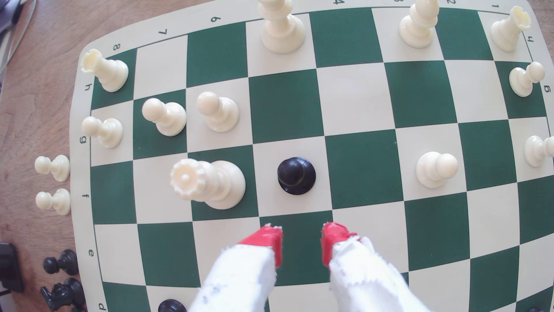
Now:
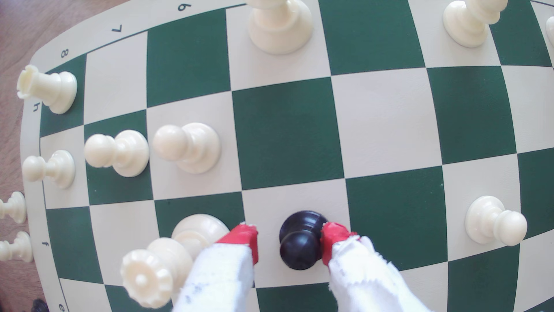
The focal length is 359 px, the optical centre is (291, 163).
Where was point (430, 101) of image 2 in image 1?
[386, 85]
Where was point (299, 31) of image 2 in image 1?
[295, 38]
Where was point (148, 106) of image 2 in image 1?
[187, 86]
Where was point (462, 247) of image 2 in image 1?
[415, 190]
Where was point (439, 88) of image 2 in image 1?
[393, 76]
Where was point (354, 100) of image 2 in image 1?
[331, 84]
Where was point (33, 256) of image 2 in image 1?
[70, 208]
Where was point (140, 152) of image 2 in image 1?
[180, 116]
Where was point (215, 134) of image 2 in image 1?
[236, 105]
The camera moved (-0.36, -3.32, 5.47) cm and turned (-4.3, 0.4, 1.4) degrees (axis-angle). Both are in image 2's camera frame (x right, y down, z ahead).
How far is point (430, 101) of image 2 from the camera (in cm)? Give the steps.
Same point in image 1: (386, 85)
Lens distortion: too large to triangulate
Estimated depth ~ 12.2 cm
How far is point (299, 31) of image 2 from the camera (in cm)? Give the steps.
Same point in image 1: (295, 38)
Lens distortion: too large to triangulate
Estimated depth ~ 12.0 cm
